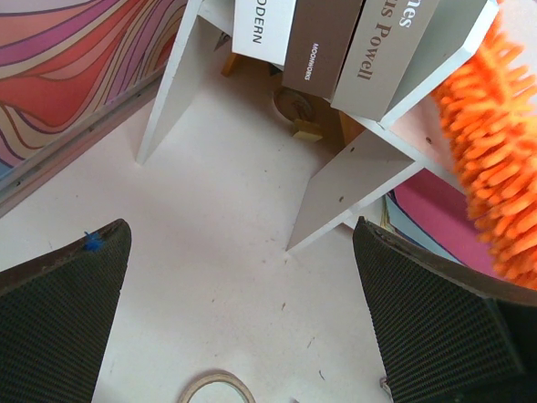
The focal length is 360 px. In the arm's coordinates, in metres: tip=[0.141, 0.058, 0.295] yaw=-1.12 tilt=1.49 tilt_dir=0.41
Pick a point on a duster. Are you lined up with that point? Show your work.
Duster: pixel (496, 148)
Going straight down, the gripper lands at: (125, 346)
Error right in the image ≈ 0.204 m
Error up in the image ≈ 0.103 m
Image right, in the arm's axes = (cos(yaw), sin(yaw)) = (cos(-1.12), sin(-1.12)) = (0.436, -0.900)
Image up, in the arm's axes = (-sin(yaw), cos(yaw)) = (0.900, 0.436)
Move = error right × image right + error up × image up = 0.204 × (0.436, -0.900) + 0.103 × (0.900, 0.436) = (0.182, -0.139) m
Goal = tip + move = (0.141, 0.058) + (0.182, -0.139) = (0.323, -0.081) m
Length of the move = √(0.182² + (-0.139)²) = 0.229 m
Lined up (within 0.02 m)? 0.229 ≥ 0.02, so no
